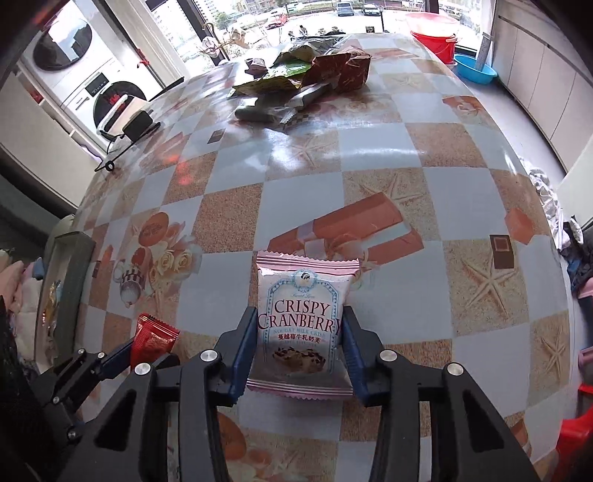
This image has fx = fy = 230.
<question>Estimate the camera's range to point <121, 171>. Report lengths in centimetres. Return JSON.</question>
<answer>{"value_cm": 31.2}</answer>
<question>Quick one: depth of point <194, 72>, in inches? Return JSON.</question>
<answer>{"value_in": 52.4}</answer>
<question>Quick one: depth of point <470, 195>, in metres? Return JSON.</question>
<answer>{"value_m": 0.133}</answer>
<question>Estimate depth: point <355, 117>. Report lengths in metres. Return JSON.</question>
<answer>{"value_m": 0.194}</answer>
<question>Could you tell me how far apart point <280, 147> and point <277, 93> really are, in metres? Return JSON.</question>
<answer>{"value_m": 0.117}</answer>
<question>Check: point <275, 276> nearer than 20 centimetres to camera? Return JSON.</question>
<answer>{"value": true}</answer>
